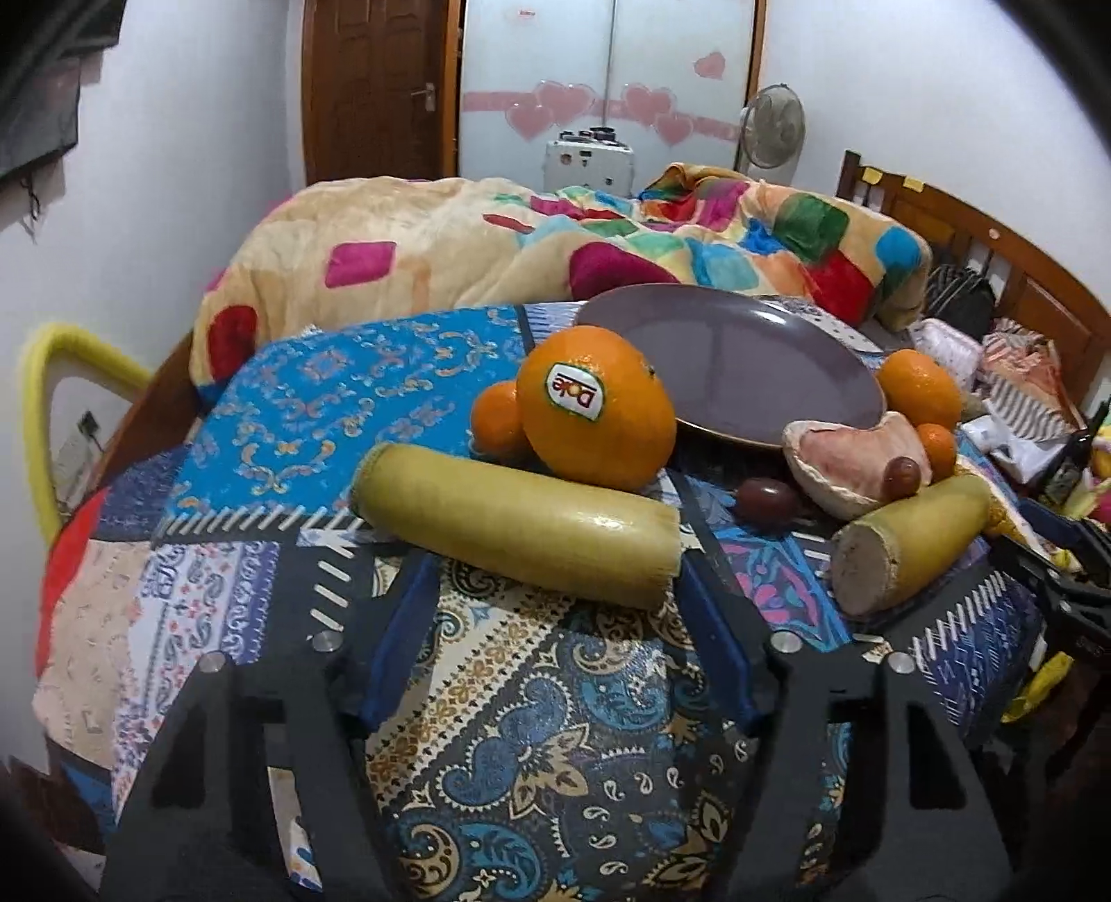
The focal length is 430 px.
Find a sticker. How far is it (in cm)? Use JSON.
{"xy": [573, 389], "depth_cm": 12.6}
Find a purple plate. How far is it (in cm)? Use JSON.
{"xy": [742, 368], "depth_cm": 24.0}
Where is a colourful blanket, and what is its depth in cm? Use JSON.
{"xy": [360, 248], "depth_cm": 47.1}
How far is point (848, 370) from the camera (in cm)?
22.7
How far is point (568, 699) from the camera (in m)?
0.10
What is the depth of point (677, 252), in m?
0.54
